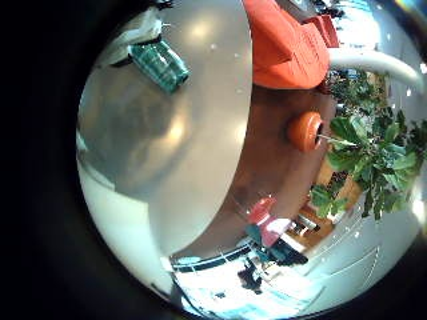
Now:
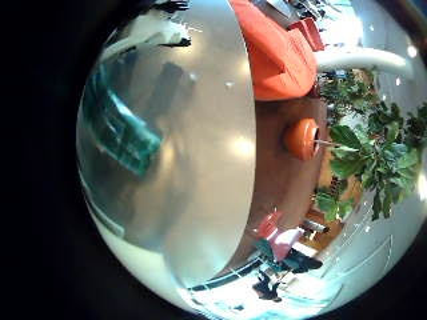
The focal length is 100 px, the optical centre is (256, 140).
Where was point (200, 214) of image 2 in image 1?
[197, 143]
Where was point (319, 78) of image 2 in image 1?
[331, 75]
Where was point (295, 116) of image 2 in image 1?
[302, 109]
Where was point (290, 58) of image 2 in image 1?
[300, 49]
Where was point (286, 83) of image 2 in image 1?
[294, 72]
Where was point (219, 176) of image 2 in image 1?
[218, 115]
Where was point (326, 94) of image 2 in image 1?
[335, 91]
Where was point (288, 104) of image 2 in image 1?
[297, 97]
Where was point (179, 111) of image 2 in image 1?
[200, 64]
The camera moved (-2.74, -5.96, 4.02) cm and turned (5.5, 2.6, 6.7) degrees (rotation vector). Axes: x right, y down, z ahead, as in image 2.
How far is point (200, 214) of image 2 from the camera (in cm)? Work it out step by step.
Match in image 1: (197, 143)
Lens distortion: too large to triangulate
Depth: about 9.3 cm
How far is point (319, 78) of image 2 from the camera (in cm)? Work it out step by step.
Match in image 1: (331, 75)
Lens distortion: too large to triangulate
Depth: about 233.1 cm
